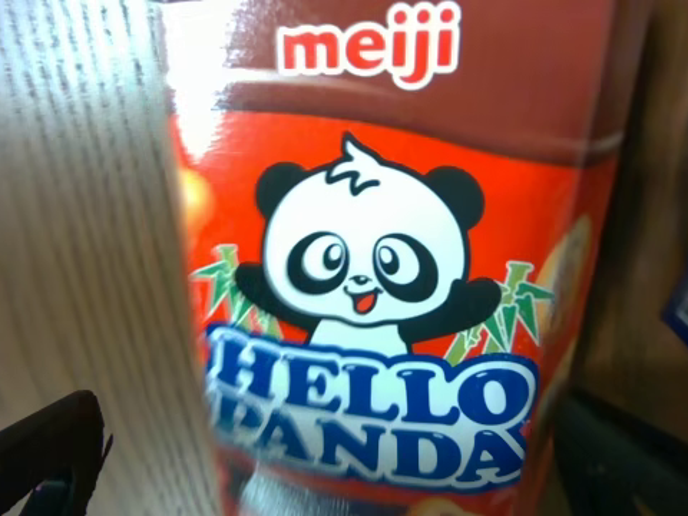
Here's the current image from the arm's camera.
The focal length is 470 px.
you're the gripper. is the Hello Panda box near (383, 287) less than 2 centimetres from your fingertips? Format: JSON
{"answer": false}
